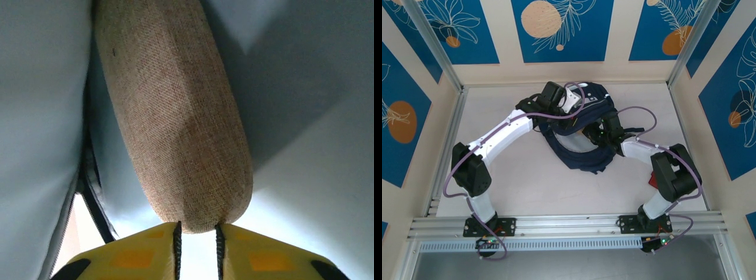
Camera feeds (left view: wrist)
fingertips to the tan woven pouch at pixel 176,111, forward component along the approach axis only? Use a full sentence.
Projected onto the approach axis, the distance from the fingertips to the tan woven pouch at pixel 176,111 comes to 2.1 centimetres.
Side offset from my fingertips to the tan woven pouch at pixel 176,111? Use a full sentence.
The left/right displacement of the tan woven pouch at pixel 176,111 relative to the tool tip is 0.9 centimetres left.
